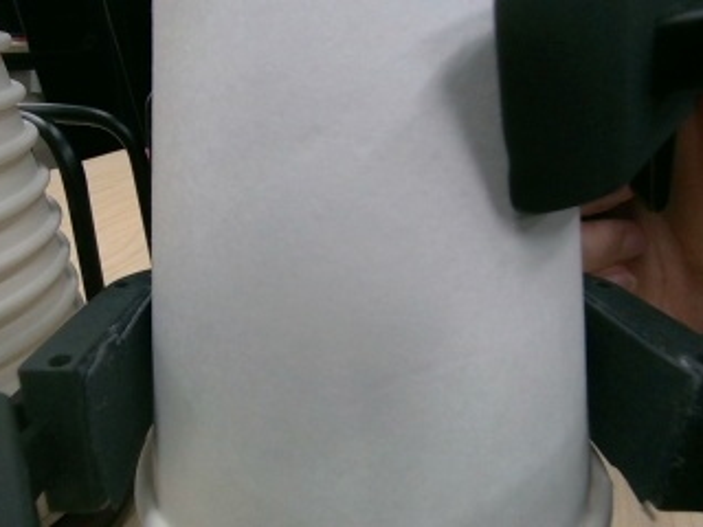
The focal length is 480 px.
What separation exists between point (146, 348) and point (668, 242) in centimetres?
16.4

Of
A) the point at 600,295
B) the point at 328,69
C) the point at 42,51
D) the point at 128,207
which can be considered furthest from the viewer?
the point at 42,51

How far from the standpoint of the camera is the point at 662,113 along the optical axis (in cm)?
6.5

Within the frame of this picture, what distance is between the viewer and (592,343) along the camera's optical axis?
2.93 inches

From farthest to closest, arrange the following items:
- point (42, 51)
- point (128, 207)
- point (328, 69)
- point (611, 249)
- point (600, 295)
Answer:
point (42, 51) → point (128, 207) → point (611, 249) → point (600, 295) → point (328, 69)

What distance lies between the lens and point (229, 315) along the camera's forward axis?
60 millimetres

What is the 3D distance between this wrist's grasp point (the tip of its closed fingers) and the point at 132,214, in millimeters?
357

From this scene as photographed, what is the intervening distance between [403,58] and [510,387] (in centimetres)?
4.2

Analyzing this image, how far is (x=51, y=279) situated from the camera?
0.428 ft

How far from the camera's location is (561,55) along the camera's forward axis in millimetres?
49

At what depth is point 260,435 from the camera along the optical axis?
61mm

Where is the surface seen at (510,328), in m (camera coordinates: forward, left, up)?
(0.061, -0.019, -0.008)

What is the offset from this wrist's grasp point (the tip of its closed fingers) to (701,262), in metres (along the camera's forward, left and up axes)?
(0.046, -0.111, 0.008)

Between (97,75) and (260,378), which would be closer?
(260,378)

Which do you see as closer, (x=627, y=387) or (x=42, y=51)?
(x=627, y=387)

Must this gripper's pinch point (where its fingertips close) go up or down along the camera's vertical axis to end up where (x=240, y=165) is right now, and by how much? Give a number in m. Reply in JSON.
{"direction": "up", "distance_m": 0.020}

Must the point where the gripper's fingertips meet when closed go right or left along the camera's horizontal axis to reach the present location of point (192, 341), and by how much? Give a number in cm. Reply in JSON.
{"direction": "left", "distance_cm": 2.1}

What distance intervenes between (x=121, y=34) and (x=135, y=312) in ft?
5.199

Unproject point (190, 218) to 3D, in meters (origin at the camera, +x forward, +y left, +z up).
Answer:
(0.062, 0.022, 0.006)

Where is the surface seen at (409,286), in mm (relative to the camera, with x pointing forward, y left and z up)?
(56, -7, -3)

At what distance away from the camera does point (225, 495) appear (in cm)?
6.4

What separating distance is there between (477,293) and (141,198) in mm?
148

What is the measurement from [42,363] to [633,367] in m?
0.078

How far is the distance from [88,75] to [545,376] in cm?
164.0

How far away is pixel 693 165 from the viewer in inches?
5.58

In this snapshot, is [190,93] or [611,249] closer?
[190,93]

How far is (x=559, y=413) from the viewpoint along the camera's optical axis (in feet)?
0.219
